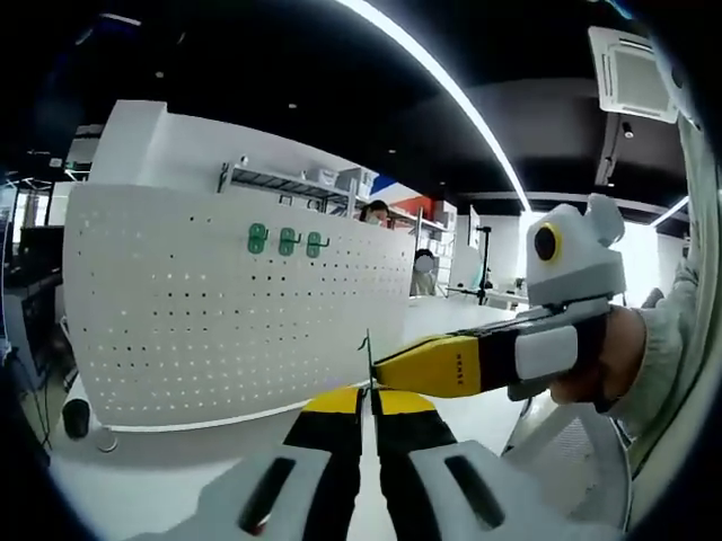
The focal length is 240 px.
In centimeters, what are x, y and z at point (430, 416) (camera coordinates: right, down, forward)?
(2.3, 5.0, 7.3)

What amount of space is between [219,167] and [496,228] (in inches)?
221.04

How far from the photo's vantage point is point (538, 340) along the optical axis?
0.259 feet

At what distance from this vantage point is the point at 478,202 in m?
5.092

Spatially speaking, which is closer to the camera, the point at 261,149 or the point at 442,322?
the point at 442,322

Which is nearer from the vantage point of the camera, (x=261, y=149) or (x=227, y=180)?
(x=227, y=180)

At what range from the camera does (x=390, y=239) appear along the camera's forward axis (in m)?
0.529

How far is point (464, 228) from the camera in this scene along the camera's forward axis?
531.0 centimetres

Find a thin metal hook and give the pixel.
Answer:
[370, 364]

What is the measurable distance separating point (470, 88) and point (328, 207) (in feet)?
8.225

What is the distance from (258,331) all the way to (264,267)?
10.2 cm

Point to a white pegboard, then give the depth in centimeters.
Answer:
[226, 304], 30.0 centimeters

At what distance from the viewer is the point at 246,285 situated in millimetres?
320

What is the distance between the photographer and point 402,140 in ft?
9.651

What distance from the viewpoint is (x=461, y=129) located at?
2467 mm

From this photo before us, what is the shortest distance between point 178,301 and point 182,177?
8.669ft

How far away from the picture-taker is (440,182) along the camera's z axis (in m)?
4.362

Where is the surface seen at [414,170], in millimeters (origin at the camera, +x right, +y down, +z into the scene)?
(881, -1872, 3916)

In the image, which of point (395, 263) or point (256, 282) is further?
point (395, 263)
